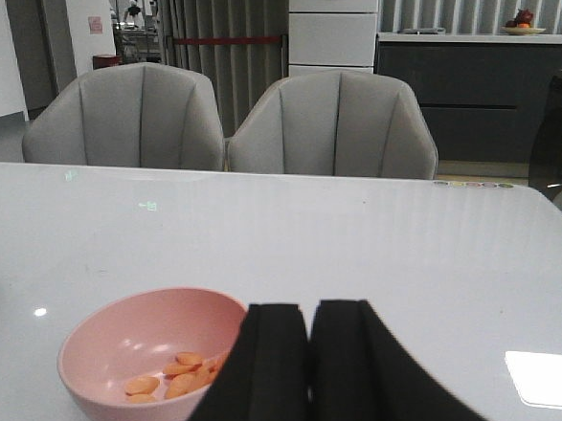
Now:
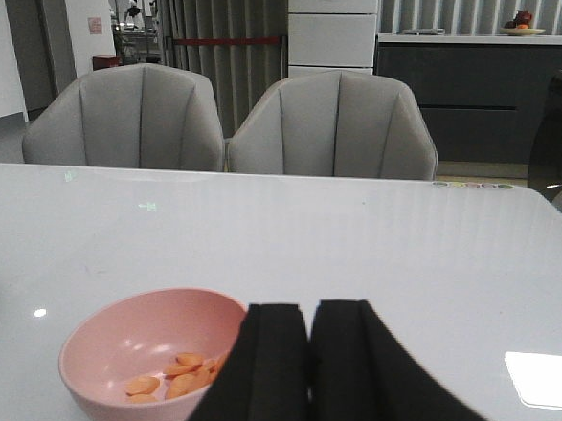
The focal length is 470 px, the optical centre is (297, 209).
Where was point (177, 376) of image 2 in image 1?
[177, 376]
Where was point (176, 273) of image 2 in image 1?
[176, 272]
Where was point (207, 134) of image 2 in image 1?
[207, 133]
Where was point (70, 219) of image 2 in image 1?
[70, 218]
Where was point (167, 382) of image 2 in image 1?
[166, 381]
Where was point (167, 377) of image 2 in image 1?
[166, 377]
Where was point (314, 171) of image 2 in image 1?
[314, 171]
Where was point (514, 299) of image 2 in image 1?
[515, 298]
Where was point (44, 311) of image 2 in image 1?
[44, 310]
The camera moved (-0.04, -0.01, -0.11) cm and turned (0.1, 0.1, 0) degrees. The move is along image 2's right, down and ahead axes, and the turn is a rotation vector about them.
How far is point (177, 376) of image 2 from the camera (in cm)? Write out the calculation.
In image 1: (177, 376)
Lens distortion: small
Corrected for the turn = (177, 376) rotated by (-0.1, -0.1, 0) degrees = (176, 377)
Shift in x = 176 - 177 = -1 px, too small to triangulate
Estimated depth ~ 36.6 cm
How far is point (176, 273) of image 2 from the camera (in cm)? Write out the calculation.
In image 1: (176, 272)
Lens distortion: small
Corrected for the turn = (176, 272) rotated by (-0.1, -0.1, 0) degrees = (175, 273)
Shift in x = 175 - 176 = -1 px, too small to triangulate
Estimated depth ~ 54.5 cm
